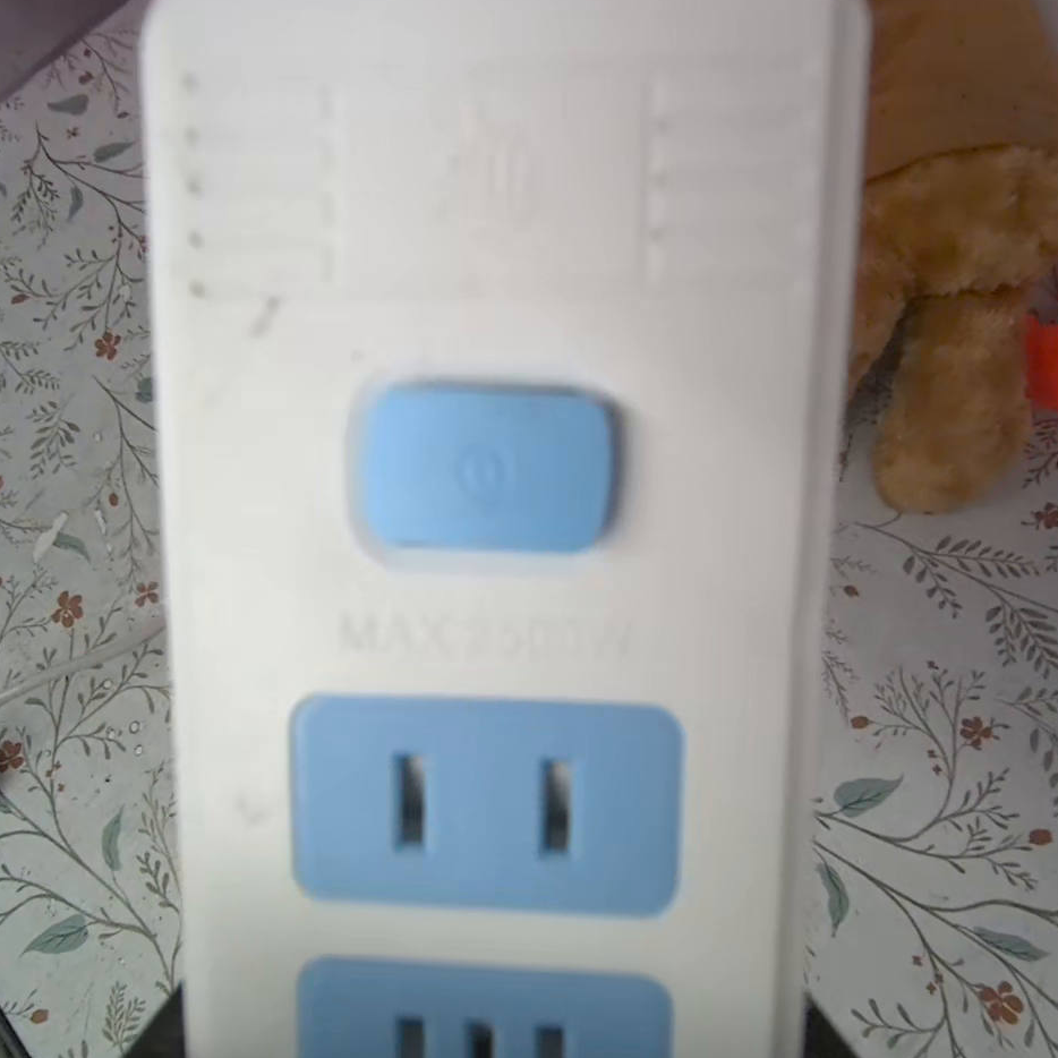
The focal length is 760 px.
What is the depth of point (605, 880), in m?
0.061
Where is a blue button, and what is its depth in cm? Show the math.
Location: (484, 464)
Opposite edges: (357, 462), (614, 473)
Apparent span = sqrt((614 - 357)^2 + (473 - 462)^2) = 257 px
Physical span: about 1.9 cm
Depth = focal length * physical span / apparent span = 760 * 1.9 / 257 = 5.6 cm
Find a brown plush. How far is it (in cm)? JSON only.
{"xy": [982, 181], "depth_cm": 33.7}
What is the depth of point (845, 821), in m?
0.355
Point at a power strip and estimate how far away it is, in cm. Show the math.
Location: (506, 181)
Opposite edges: (172, 608), (821, 602)
Apparent span = sqrt((821 - 172)^2 + (608 - 602)^2) = 649 px
Physical span: about 5.1 cm
Depth = focal length * physical span / apparent span = 760 * 5.1 / 649 = 6.0 cm
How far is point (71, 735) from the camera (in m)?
0.408
